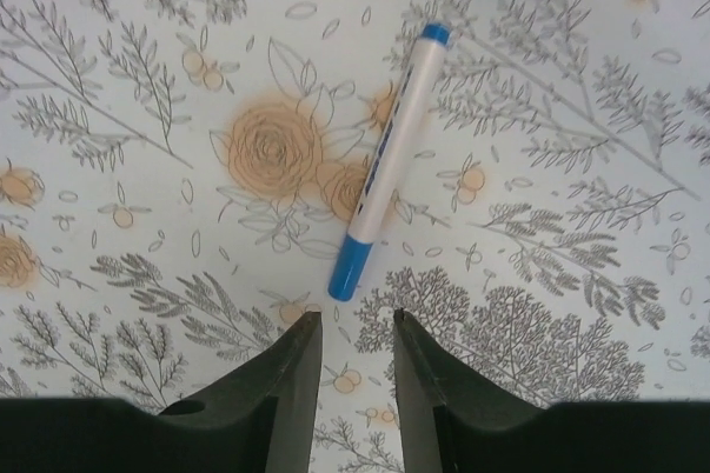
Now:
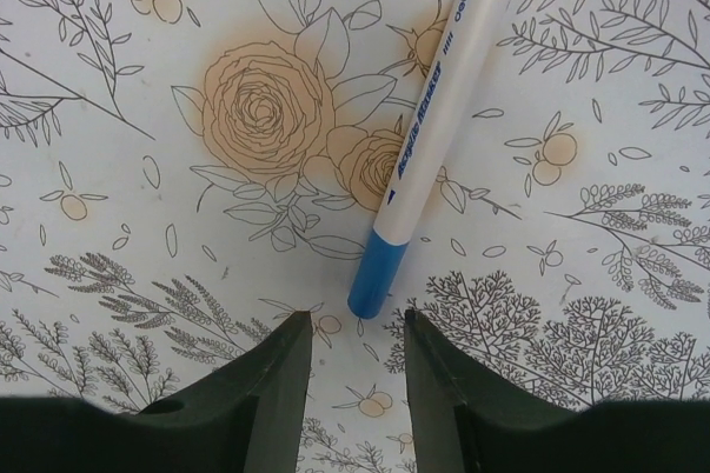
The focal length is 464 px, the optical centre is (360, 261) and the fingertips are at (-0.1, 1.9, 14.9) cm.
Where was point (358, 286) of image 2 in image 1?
[335, 279]
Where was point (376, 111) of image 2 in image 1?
[350, 151]
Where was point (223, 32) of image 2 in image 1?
[249, 97]
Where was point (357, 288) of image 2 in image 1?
[334, 281]
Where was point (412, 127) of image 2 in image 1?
[374, 162]
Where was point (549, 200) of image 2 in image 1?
[469, 214]
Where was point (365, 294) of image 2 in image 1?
[340, 286]
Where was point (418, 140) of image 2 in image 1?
[378, 170]
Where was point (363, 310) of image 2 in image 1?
[339, 298]
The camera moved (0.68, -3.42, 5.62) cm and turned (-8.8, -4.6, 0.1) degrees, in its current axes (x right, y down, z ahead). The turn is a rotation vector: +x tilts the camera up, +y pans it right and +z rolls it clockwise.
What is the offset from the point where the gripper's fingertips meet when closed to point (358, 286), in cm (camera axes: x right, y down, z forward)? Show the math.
In image 1: (335, 279)
Lens distortion: small
Without the rotation = (335, 279) rotated by (8.8, 4.6, -0.1) degrees = (372, 207)
Parallax in y = 207 − 286 = -79 px
Pixels from centre = 207 − 261 = -54 px
Depth = (focal length × move down − pixels from centre × move ahead) / parallax = (464 × (-3.42) − (-54) × 5.62) / (-79) = (-1586.88 − (-303.48)) / (-79) = -1283.4 / (-79) = 16.2 cm
Right of the camera = (x − centre x) × depth / focal length = (358 − 360) × 16.2 / 464 = -0.1 cm
Down from the camera = (y − centre y) × depth / focal length = (286 − 261) × 16.2 / 464 = 0.9 cm
From the fingertips = (right, down, depth) − fingertips = (-0.1, 0.9, 16.2) − (-0.1, 1.9, 14.9) = (0.0, -1.0, 1.3) cm
Between the fingers? no
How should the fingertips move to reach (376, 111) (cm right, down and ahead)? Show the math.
In image 1: (350, 151)
Lens distortion: small
Without the rotation = (350, 151) rotated by (8.8, 4.6, -0.1) degrees = (388, 72)
Parallax in y = 72 − 111 = -39 px
Pixels from centre = 72 − 261 = -189 px
Depth = (focal length × move down − pixels from centre × move ahead) / parallax = (464 × (-3.42) − (-189) × 5.62) / (-39) = (-1586.88 − (-1062.18)) / (-39) = -524.7 / (-39) = 13.5 cm
Right of the camera = (x − centre x) × depth / focal length = (376 − 360) × 13.5 / 464 = 0.5 cm
Down from the camera = (y − centre y) × depth / focal length = (111 − 261) × 13.5 / 464 = -4.4 cm
From the fingertips = (right, down, depth) − fingertips = (0.5, -4.4, 13.5) − (-0.1, 1.9, 14.9) = (0.6, -6.3, -1.4) cm
Between the fingers? no
